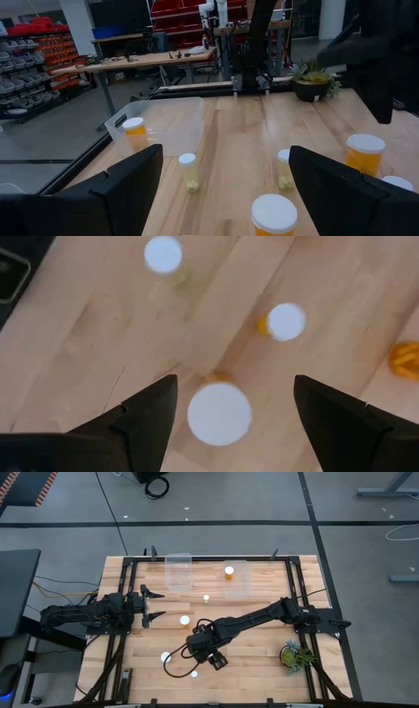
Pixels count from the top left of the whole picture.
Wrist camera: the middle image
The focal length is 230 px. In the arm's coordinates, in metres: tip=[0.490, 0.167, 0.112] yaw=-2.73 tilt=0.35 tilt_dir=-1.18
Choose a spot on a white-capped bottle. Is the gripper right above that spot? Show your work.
White-capped bottle: pixel (218, 412)
Spot straight below the gripper: (227, 361)
Gap right in the image ≈ -0.009 m
Gap up in the image ≈ -0.029 m
Image right, in the arm's axes = (cos(yaw), sin(yaw)) = (cos(-2.73), sin(-2.73)) = (-0.916, -0.400)
Image up, in the arm's axes = (-sin(yaw), cos(yaw)) = (0.400, -0.916)
Move = gap right * image right + gap up * image up = -0.009 * (-0.916, -0.400) + (-0.029) * (0.400, -0.916) = (-0.003, 0.030) m
Target = tip + move = (0.490, 0.167) + (-0.003, 0.030) = (0.487, 0.197) m
Distance to move = sqrt((-0.003)^2 + 0.030^2) = 0.030 m
Lined up (within 0.02 m)? 0.030 >= 0.02, so no
